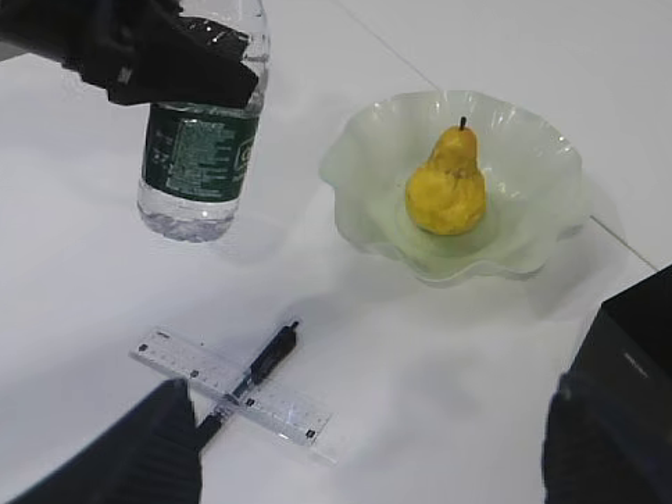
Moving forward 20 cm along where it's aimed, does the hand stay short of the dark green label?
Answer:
Yes.
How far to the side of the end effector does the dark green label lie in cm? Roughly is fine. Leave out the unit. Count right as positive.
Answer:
-9
